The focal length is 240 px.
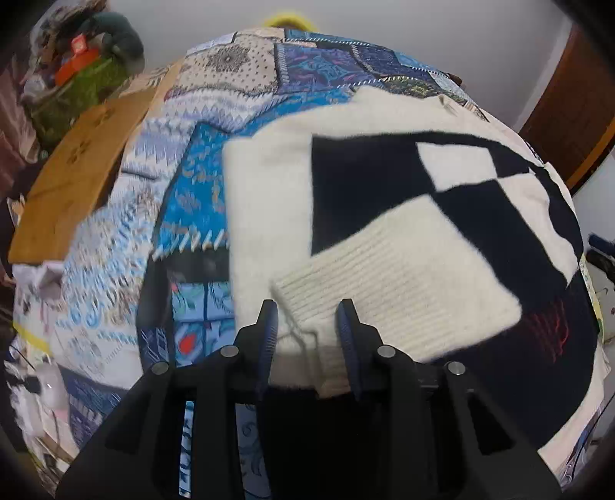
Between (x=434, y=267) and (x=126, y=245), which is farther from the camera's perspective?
(x=126, y=245)

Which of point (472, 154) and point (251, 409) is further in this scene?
point (472, 154)

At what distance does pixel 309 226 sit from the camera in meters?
0.154

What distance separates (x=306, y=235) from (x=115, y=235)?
0.182 m

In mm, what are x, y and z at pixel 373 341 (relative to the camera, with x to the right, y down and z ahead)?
(25, 36, 83)

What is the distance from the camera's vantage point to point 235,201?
15.6 centimetres

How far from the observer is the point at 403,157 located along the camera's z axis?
18.4cm

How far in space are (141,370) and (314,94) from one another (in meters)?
0.376

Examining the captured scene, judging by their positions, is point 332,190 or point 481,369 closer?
point 481,369

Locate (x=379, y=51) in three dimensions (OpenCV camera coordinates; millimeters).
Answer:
(197, -542, 461)

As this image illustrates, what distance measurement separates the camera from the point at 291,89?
1.109ft

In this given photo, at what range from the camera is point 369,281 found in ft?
0.379

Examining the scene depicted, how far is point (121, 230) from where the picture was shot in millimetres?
172

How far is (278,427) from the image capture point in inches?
3.67

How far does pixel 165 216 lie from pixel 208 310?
0.343 feet

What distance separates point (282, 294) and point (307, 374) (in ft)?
0.141

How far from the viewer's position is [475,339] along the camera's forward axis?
0.096 meters
